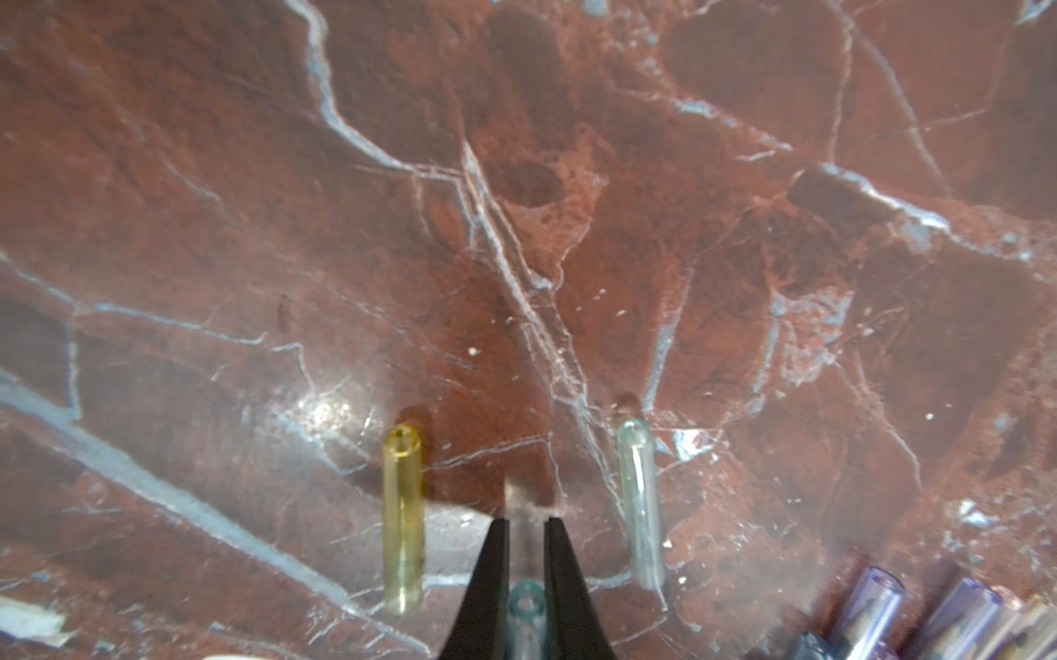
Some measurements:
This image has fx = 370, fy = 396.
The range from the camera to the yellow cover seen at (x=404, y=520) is 9.3 centimeters.
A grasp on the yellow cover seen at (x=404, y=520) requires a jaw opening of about 1.0 centimeters.
